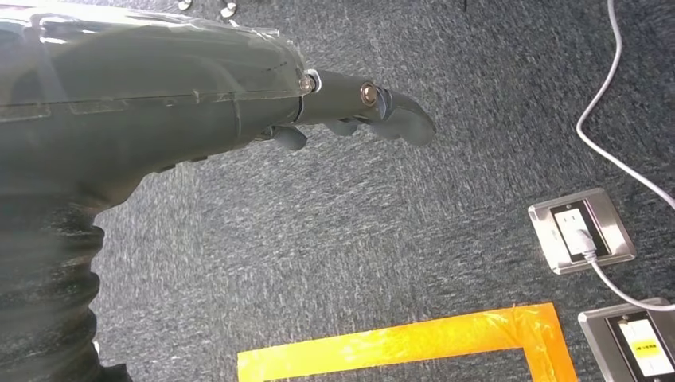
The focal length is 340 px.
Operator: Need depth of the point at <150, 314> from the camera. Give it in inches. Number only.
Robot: 30.7
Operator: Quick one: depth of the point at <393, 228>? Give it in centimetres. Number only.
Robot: 61.9
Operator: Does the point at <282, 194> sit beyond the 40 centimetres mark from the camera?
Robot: yes
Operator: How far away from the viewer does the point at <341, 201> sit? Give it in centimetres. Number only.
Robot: 66.7
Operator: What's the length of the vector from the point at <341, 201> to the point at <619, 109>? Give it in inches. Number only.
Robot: 18.9
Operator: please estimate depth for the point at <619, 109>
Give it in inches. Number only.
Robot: 21.1
